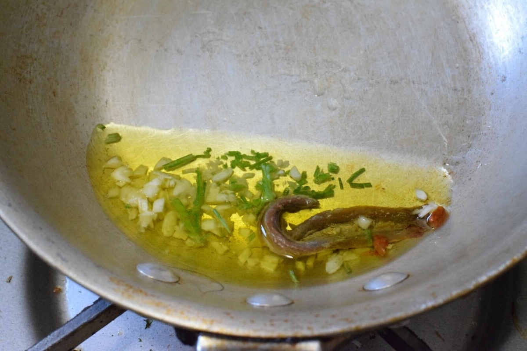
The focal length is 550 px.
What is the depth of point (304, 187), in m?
0.20
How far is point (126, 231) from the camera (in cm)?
18.3
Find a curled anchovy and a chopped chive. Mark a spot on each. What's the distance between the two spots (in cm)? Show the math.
Curled anchovy: pixel (340, 227), depth: about 19.0 cm
Chopped chive: pixel (266, 184), depth: about 19.8 cm
Offset in the image plane: about 3.0 cm
Depth offset = 19.8 - 19.0 = 0.8 cm
Total distance = sqrt(offset in the image plane^2 + depth offset^2) = sqrt(3.0^2 + 0.8^2) = 3.1 cm
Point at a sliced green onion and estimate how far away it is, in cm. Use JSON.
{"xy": [179, 162], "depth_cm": 20.4}
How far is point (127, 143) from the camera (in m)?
0.21
